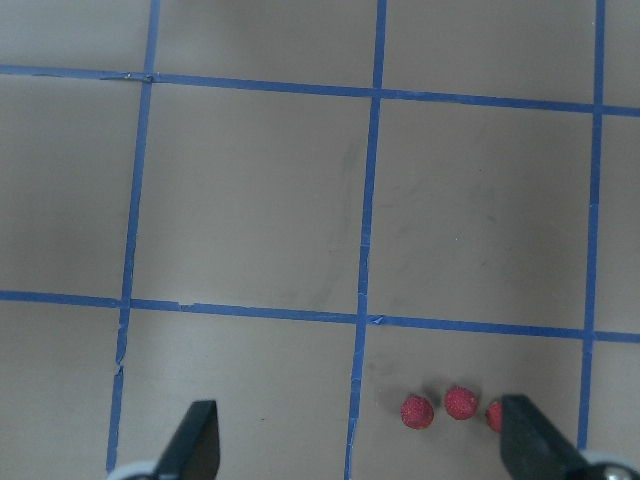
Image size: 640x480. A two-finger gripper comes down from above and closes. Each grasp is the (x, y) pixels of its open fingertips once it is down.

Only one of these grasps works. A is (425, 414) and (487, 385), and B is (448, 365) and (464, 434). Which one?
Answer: B

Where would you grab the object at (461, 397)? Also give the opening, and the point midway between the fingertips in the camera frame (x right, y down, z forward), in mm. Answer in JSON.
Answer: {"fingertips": [[436, 370], [476, 428]], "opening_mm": 70, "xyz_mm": [137, 160, 469]}

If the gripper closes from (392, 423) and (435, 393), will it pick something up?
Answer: Yes

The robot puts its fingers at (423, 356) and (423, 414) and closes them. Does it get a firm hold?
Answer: No

